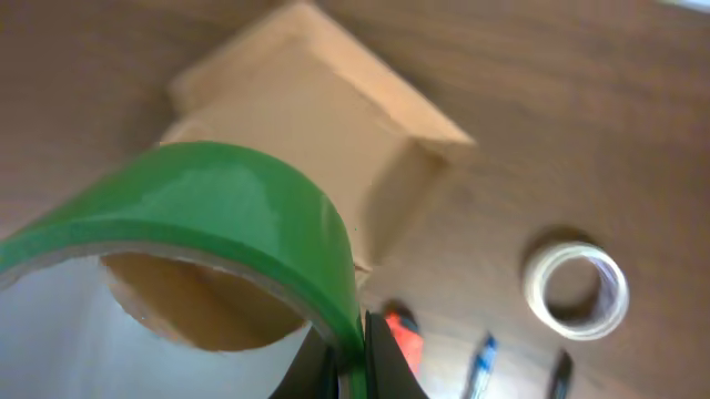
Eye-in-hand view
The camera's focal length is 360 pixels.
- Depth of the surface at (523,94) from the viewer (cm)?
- Around 38.5 cm.
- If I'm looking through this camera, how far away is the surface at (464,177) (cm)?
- It's roughly 38.5 cm from the lens.
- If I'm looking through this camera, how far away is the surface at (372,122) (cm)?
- 33.2 cm from the camera.
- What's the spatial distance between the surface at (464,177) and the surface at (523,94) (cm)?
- About 11.0 cm.
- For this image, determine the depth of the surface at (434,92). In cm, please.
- Depth: 38.7 cm.
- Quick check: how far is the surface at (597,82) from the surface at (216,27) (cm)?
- Approximately 41.7 cm.
